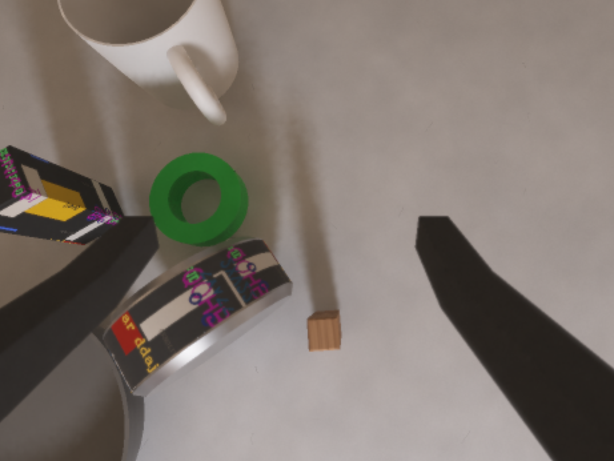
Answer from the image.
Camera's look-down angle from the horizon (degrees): 80
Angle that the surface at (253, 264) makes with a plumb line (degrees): 32
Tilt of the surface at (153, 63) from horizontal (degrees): 88
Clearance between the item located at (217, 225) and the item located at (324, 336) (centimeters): 7
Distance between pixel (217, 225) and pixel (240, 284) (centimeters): 7
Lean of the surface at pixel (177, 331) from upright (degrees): 88
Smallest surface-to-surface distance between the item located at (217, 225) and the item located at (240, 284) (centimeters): 2
